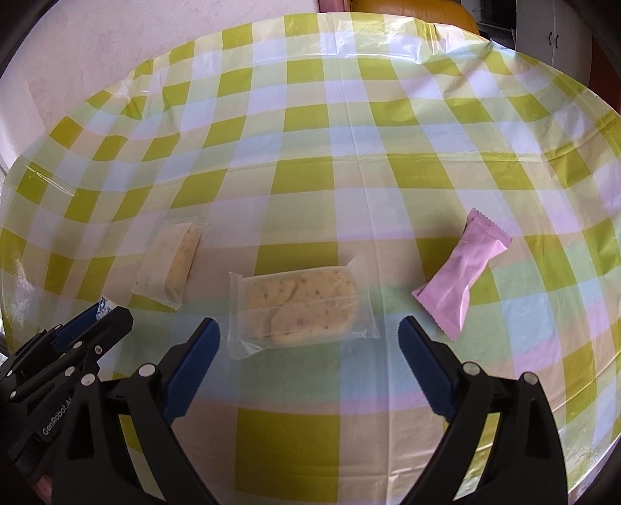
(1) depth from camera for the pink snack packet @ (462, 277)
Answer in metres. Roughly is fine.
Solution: About 0.11m
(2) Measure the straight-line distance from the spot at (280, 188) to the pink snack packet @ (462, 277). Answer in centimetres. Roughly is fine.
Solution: About 16cm
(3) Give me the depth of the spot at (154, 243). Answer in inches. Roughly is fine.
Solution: About 7in
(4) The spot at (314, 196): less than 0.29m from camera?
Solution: Yes
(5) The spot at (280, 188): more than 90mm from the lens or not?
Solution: Yes
